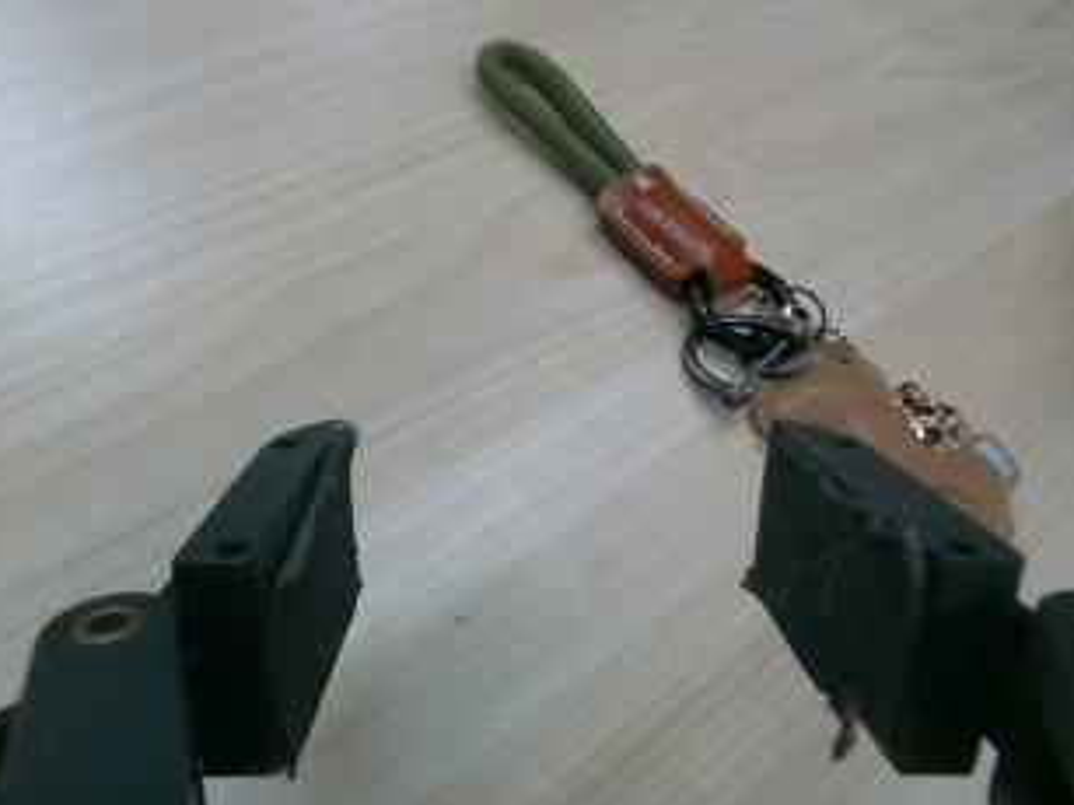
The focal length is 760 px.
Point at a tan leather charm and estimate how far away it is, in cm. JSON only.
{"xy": [837, 397], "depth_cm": 16.5}
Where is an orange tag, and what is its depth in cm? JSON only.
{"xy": [662, 225], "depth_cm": 18.2}
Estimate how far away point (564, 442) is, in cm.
15.9
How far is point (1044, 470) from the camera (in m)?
0.170
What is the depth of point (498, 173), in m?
0.202
